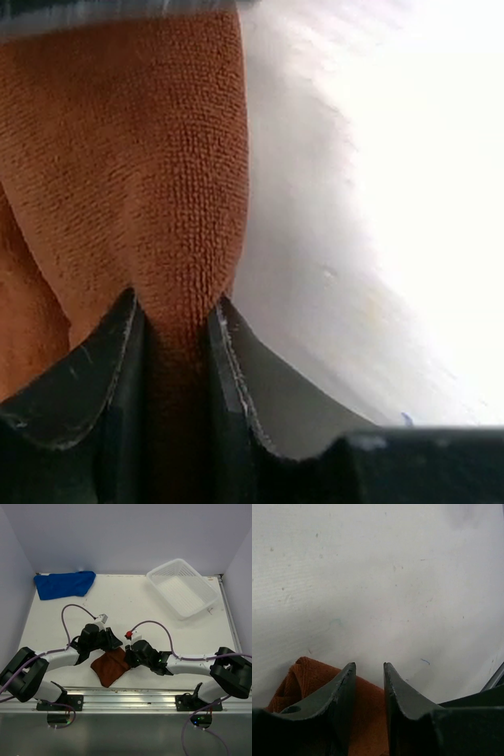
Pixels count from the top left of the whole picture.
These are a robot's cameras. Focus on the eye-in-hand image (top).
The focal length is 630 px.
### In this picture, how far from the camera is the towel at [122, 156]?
Its depth is about 13.6 centimetres.

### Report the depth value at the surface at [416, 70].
Around 17.4 centimetres.

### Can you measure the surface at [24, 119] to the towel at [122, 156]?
They're about 2.8 centimetres apart.

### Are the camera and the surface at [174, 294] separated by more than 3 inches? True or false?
True.

